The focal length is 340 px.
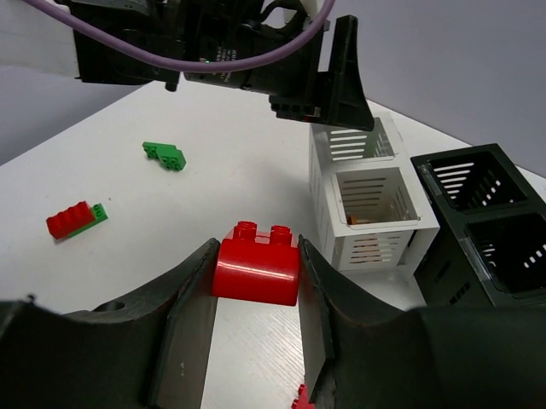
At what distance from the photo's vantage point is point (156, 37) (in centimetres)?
24.2

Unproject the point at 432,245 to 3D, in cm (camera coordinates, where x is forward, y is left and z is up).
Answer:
(37.7, -18.0, -4.1)

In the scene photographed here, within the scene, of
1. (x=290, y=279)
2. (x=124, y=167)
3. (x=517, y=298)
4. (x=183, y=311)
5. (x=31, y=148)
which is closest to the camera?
(x=183, y=311)

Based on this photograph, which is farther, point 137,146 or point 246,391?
point 137,146

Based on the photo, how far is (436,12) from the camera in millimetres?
483

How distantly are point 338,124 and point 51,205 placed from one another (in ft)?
1.684

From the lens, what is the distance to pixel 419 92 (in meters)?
0.582

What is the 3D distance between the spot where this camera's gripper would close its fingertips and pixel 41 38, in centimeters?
21.3

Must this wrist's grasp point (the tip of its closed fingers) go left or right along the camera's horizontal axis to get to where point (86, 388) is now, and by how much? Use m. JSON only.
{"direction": "left", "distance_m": 0.020}

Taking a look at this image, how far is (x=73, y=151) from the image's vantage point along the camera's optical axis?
656 mm

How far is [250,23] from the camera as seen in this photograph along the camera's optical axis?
0.272 meters

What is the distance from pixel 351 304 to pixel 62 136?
0.781 meters

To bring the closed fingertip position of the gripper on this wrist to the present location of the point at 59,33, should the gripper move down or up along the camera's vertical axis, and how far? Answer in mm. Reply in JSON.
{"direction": "up", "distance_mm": 136}

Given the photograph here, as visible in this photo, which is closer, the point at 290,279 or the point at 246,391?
the point at 290,279

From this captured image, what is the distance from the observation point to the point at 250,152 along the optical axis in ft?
1.996

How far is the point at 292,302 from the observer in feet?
0.415

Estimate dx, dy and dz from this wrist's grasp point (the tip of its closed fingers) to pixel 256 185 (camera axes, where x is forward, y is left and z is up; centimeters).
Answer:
(41.0, 2.2, 5.7)

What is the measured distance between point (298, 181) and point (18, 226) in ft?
1.551

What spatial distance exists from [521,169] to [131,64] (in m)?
0.583

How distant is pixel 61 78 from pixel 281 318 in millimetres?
656

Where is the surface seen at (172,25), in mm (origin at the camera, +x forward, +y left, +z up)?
(247, 75, 138)

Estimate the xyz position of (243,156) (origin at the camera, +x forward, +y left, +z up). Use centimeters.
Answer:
(60.4, 5.3, 9.6)

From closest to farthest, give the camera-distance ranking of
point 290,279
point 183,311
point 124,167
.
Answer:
point 183,311 < point 290,279 < point 124,167

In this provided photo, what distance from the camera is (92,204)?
0.566 m

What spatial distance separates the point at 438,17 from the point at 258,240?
51.6cm

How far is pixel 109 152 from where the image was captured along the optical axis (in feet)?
2.107

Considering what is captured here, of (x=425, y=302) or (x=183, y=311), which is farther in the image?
(x=425, y=302)
